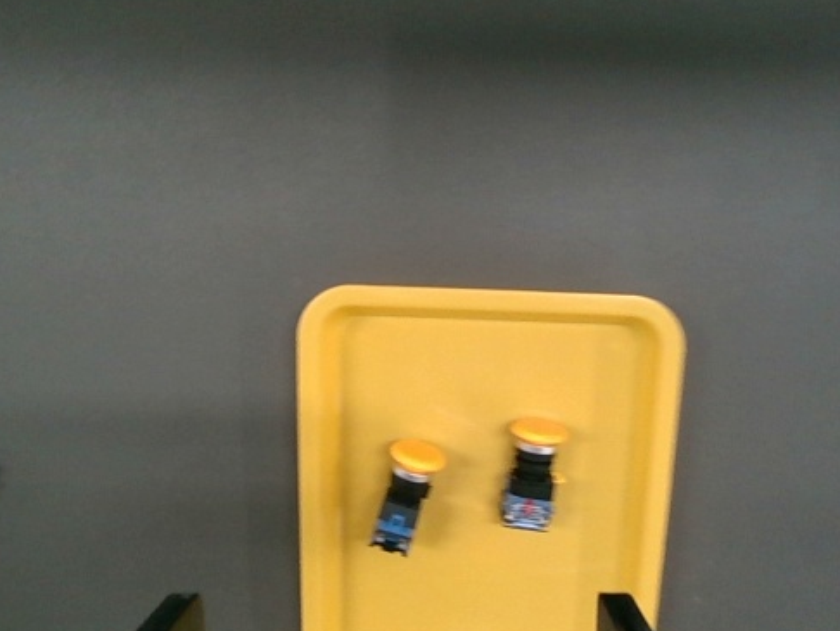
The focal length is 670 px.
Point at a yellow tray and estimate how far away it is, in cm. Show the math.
Pixel: (470, 628)
Edges: (301, 499), (666, 513)
Apparent size = √((666 - 301)² + (513 - 499)²) = 365 px
Actual size ≈ 26.5 cm
Depth = focal length × actual size / apparent size = 670 × 26.5 / 365 = 48.6 cm
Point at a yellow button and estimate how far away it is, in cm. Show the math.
Pixel: (413, 455)
Edges: (391, 456), (445, 456)
Apparent size = 445 - 391 = 54 px
Actual size ≈ 4.0 cm
Depth = focal length × actual size / apparent size = 670 × 4.0 / 54 = 49.6 cm
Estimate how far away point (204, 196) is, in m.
0.48
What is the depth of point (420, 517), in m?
0.52
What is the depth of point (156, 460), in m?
0.53
